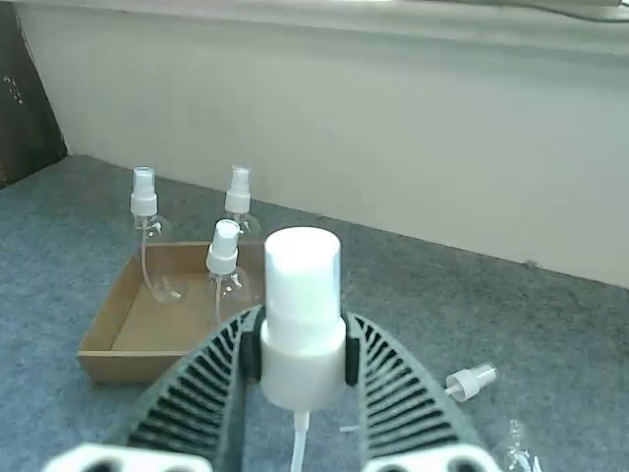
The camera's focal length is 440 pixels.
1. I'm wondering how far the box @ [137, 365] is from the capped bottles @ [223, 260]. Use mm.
about 124 millimetres
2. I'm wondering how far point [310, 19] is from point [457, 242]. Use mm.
about 288 millimetres
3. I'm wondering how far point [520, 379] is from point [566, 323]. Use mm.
about 88 millimetres
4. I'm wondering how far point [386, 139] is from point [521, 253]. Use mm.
about 195 millimetres
